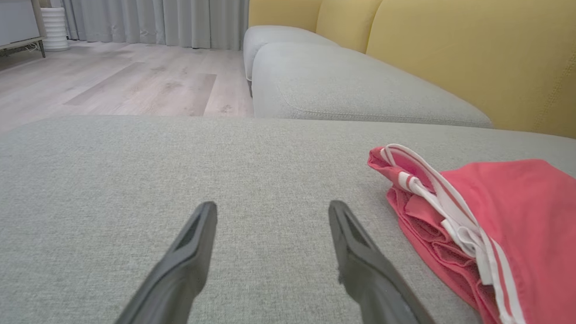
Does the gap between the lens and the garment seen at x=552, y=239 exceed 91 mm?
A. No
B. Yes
B.
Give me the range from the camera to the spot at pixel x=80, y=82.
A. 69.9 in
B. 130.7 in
A.
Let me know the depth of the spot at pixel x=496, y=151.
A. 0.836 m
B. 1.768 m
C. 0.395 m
C.
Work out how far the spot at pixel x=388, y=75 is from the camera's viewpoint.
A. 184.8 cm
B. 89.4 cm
B.
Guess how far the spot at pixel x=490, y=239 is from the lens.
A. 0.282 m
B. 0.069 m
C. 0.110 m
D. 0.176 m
D.
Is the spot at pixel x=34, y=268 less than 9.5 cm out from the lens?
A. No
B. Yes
A.
